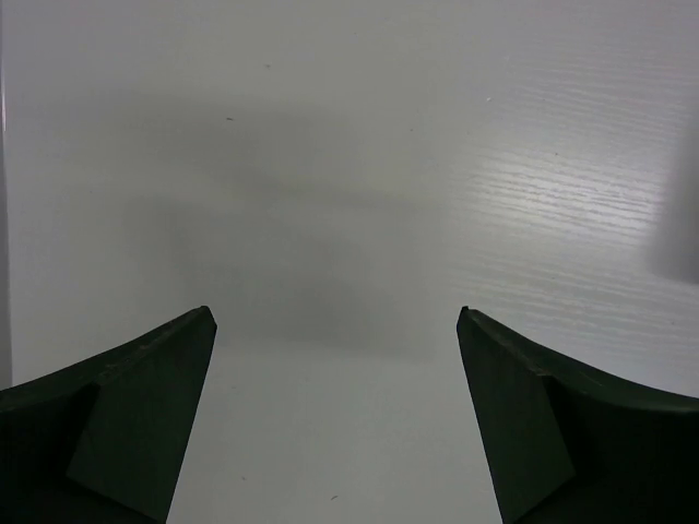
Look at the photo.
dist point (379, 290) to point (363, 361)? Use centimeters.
4.4 cm
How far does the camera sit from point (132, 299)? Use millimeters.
264 mm
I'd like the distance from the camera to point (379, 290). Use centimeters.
24.2 cm
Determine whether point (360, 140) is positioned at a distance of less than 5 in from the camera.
no
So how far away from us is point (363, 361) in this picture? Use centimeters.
25.2 cm
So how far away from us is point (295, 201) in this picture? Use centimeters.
23.9 cm
